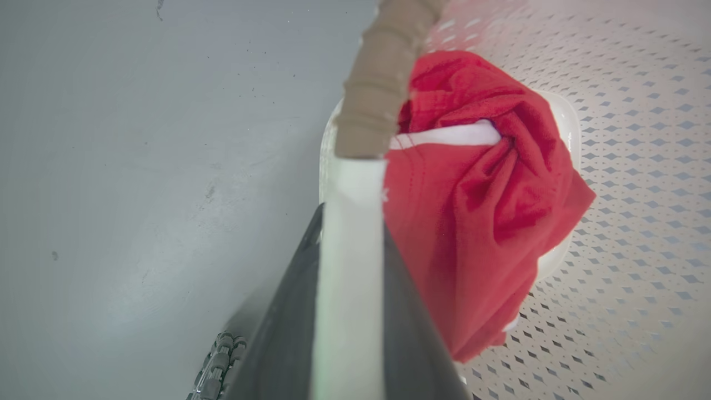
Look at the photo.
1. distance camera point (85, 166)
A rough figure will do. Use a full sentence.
Point (85, 166) appears at a camera distance of 403 millimetres.
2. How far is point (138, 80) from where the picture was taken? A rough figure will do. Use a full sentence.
In this image, the depth of point (138, 80) is roughly 409 millimetres.
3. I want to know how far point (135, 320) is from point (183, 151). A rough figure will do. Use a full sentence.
Taking depth into account, point (135, 320) and point (183, 151) are 286 millimetres apart.
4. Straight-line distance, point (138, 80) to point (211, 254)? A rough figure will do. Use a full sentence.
distance from point (138, 80) to point (211, 254) is roughly 296 millimetres
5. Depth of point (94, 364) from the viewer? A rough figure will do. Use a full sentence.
Measured from the camera, point (94, 364) is 411 millimetres away.
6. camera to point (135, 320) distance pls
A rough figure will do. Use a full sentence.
In camera coordinates, point (135, 320) has a depth of 427 millimetres.
